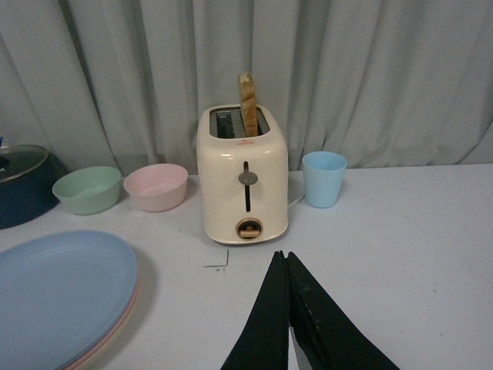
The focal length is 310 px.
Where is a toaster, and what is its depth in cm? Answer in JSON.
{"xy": [242, 169], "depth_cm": 39.9}
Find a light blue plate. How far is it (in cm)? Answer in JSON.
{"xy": [67, 283], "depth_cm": 40.7}
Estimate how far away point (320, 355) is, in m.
0.061
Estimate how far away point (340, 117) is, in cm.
58.8
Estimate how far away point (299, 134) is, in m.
0.613
